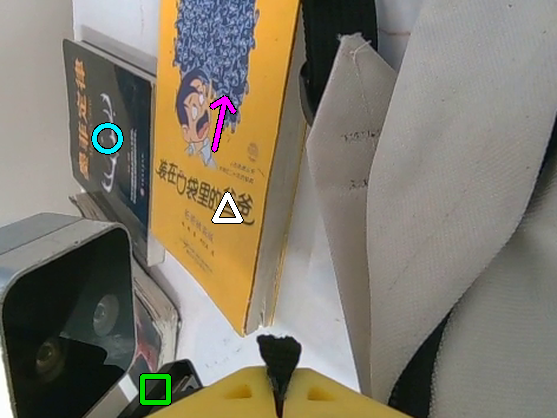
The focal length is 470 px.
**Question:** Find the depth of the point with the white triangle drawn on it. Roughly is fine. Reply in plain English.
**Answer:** The camera is 10 inches from the point with the white triangle drawn on it.

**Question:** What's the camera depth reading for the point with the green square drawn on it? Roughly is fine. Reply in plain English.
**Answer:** 6 inches from the camera.

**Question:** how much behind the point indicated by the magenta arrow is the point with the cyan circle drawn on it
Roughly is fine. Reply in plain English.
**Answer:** 6 inches.

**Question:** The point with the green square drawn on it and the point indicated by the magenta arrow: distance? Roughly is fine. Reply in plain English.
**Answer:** Somewhere around 6 inches.

